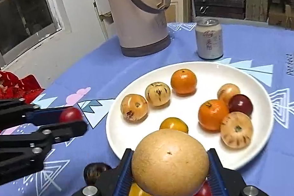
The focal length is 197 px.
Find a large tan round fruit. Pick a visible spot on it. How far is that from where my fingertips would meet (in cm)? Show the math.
Where the fingertips would meet: pixel (171, 159), depth ≈ 12.9 cm
Large tan round fruit: pixel (169, 165), depth ≈ 9.7 cm
Ahead = object depth − fingertip depth = 9.7 − 12.9 = -3.2 cm
Right of the fingertips ≈ -0.1 cm
Down from the fingertips ≈ -0.6 cm
Distance = √(ahead² + right² + down²) = √((-3.2)² + (-0.1)² + (-0.6)²) = 3.3 cm
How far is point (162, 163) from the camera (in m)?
0.098
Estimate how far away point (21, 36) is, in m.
1.071
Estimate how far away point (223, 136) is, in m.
0.250
